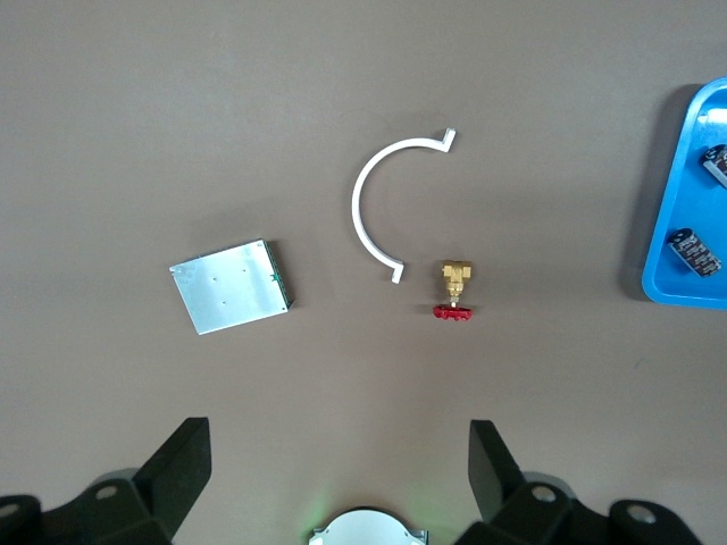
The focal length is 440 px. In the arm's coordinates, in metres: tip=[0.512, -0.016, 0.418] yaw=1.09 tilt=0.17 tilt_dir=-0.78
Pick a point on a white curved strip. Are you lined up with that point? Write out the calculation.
White curved strip: pixel (415, 142)
Going straight down, the gripper lands at: (374, 247)
Gap right in the image ≈ 0.049 m
Gap up in the image ≈ 0.126 m
Image right, in the arm's axes = (cos(yaw), sin(yaw)) = (cos(1.09), sin(1.09)) = (0.462, 0.887)
Image up, in the arm's axes = (-sin(yaw), cos(yaw)) = (-0.887, 0.462)
Move = gap right × image right + gap up × image up = 0.049 × (0.462, 0.887) + 0.126 × (-0.887, 0.462) = (-0.089, 0.102) m
Goal = tip + move = (0.512, -0.016) + (-0.089, 0.102) = (0.423, 0.086) m
Length of the move = √((-0.089)² + 0.102²) = 0.135 m
Lined up (within 0.02 m)? 0.135 ≥ 0.02, so no
